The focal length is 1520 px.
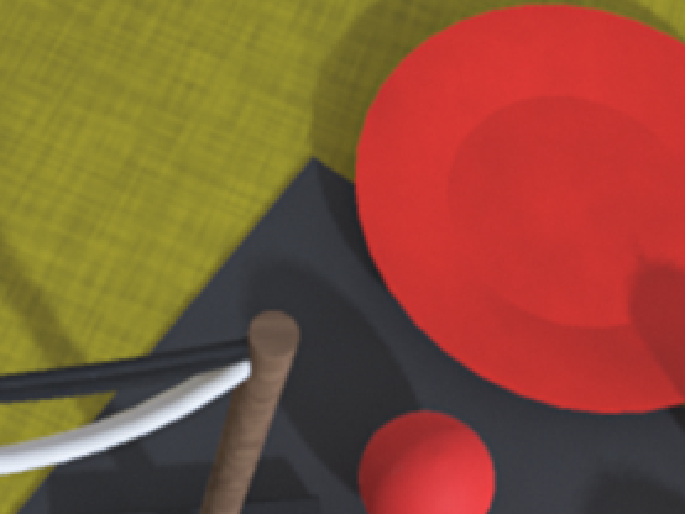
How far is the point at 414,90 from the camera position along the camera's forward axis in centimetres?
88.2

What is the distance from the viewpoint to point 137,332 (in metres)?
0.808

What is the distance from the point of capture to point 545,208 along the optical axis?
87.5 cm

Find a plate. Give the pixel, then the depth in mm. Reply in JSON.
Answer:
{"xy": [579, 208], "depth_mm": 878}

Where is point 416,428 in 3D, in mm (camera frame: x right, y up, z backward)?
(36, -83, -742)

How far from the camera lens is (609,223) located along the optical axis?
34.53 inches

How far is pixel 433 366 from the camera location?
825 mm

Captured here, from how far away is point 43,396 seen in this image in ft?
1.661

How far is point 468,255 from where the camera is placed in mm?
854

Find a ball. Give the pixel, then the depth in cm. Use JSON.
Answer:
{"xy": [426, 480], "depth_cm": 72.8}

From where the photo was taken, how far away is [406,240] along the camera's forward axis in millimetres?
841
